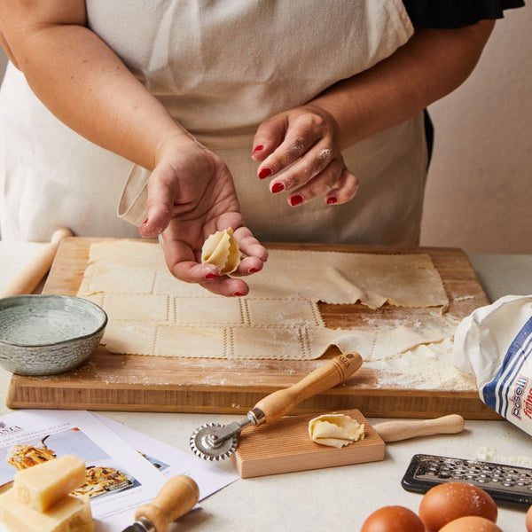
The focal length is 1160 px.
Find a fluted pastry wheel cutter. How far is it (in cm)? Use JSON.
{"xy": [272, 408], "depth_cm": 114.9}
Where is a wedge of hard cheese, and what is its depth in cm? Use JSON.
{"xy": [50, 481], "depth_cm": 97.4}
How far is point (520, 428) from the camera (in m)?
1.20
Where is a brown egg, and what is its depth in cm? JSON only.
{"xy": [393, 520], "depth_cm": 96.1}
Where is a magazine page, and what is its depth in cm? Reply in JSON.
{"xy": [173, 458], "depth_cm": 113.2}
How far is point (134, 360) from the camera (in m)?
1.26
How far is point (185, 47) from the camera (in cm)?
141.0
